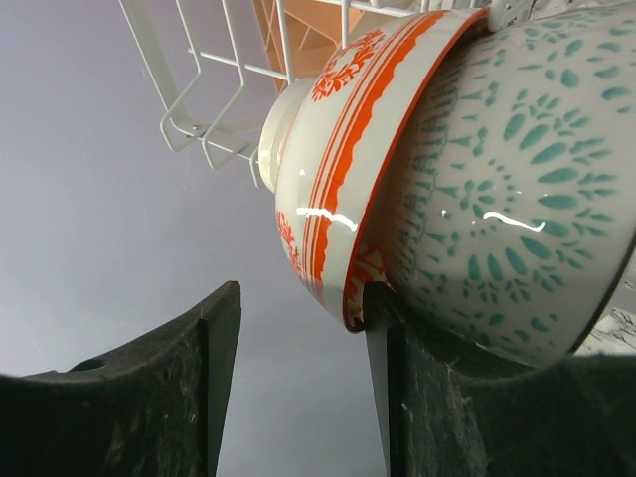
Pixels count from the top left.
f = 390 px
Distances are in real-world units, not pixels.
How far is the spot at pixel <140, 374> to the spot at pixel <34, 151>?
About 56.0 centimetres apart.
depth of the spot at pixel <538, 219>
Its depth is about 8.0 centimetres.
Give me the range from the camera to the spot at pixel <97, 191>.
The depth is 51.5 centimetres.
Please give distance of the spot at pixel <97, 191> from the spot at pixel <71, 17>.
About 21.5 centimetres apart.
What's the depth of the spot at pixel <34, 151> in this frame?
Around 49.4 centimetres.
